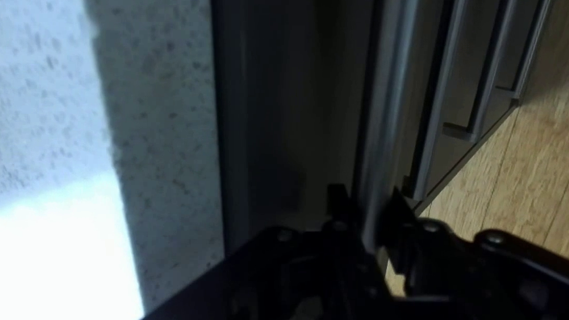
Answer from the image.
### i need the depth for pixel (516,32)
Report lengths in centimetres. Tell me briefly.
Pixel (516,32) is at a depth of 50.2cm.

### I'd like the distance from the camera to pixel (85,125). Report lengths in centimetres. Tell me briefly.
The camera sees pixel (85,125) at a depth of 10.6cm.

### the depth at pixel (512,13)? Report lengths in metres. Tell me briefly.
The camera sees pixel (512,13) at a depth of 0.368m.

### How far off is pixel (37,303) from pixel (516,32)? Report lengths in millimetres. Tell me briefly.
The Euclidean distance from pixel (516,32) to pixel (37,303) measures 591mm.

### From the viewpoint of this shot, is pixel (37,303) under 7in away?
nope

